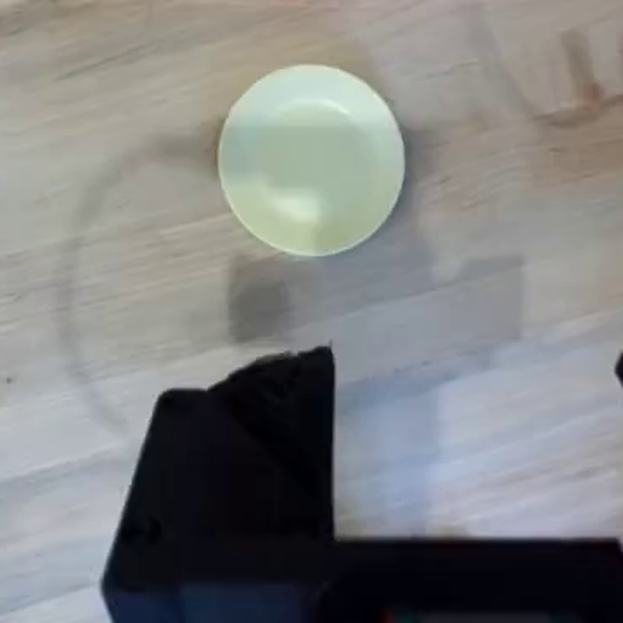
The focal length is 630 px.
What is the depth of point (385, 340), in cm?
42.2
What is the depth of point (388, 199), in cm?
39.7
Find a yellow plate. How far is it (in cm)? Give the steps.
Location: (310, 139)
Opposite edges: (311, 66), (311, 255)
Apparent size = 255 − 66 = 189 px
Physical size ≈ 11.4 cm
Distance = focal length × physical size / apparent size = 630 × 11.4 / 189 = 38.0 cm
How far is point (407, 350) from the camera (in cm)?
42.4
